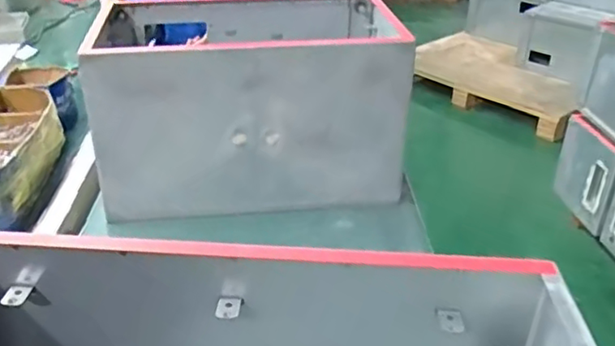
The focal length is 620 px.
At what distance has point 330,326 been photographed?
69.0cm

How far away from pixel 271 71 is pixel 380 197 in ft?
1.011

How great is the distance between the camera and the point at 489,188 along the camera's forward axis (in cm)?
255.9

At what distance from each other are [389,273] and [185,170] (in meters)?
0.503

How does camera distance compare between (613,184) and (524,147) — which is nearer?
(613,184)

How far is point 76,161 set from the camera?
1271mm

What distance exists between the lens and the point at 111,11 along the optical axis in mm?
1184

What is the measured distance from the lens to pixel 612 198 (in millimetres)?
2045

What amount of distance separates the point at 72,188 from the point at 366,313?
2.403 ft

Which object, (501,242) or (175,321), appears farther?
(501,242)

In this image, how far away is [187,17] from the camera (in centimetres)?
128.3

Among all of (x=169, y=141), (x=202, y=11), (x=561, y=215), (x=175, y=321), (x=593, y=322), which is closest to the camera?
(x=175, y=321)

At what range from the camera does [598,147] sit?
2.116 metres

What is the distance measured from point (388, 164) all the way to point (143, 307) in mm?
564

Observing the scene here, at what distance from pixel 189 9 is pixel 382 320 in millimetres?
839

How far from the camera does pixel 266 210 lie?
3.620 ft

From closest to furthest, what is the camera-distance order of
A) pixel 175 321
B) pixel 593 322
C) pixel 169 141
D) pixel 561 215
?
pixel 175 321 < pixel 169 141 < pixel 593 322 < pixel 561 215

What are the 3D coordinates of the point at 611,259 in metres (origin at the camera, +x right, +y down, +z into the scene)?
(1.027, 0.293, 2.167)

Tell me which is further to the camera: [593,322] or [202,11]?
[593,322]

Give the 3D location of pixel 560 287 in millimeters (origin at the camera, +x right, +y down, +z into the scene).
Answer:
(194, 88, 489)

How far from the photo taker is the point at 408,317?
67.9cm

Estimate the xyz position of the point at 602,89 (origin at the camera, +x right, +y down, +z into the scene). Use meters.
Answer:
(0.993, -0.281, 2.157)

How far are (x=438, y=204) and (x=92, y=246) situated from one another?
224.0cm
